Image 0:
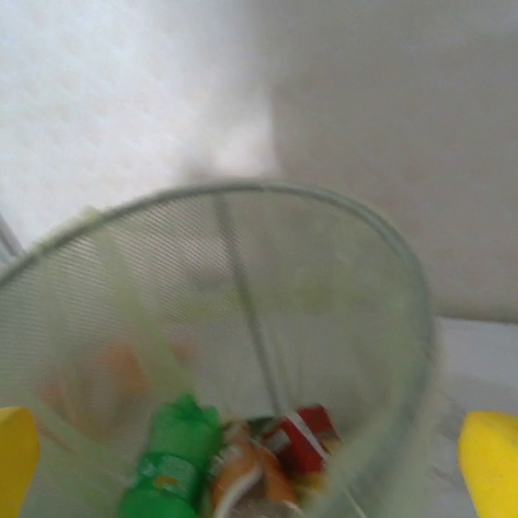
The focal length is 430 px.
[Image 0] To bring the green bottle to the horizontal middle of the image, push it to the right.
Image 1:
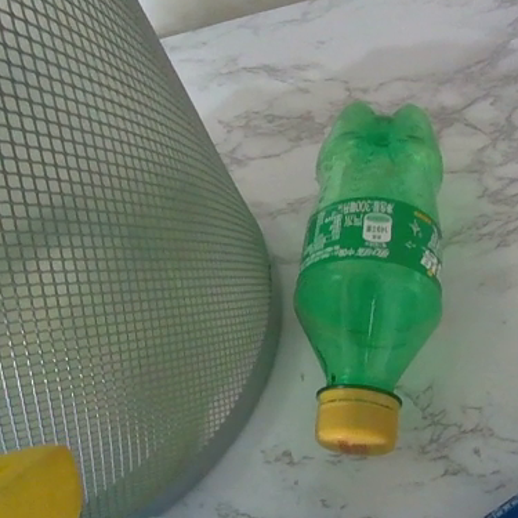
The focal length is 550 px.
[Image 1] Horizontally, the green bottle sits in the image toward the right.
